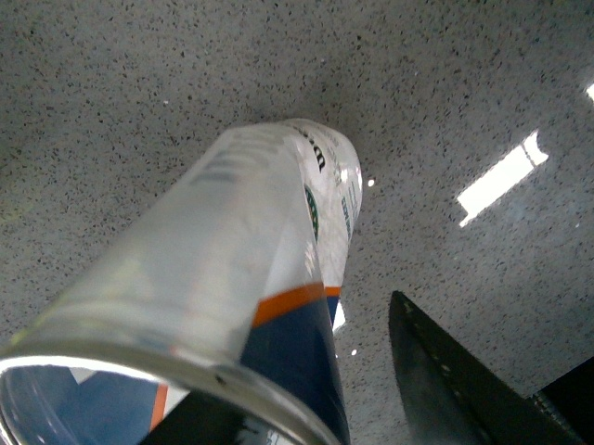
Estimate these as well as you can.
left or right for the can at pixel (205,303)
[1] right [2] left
[2]
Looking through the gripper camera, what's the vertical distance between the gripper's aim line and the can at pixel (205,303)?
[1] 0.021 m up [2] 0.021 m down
[1]
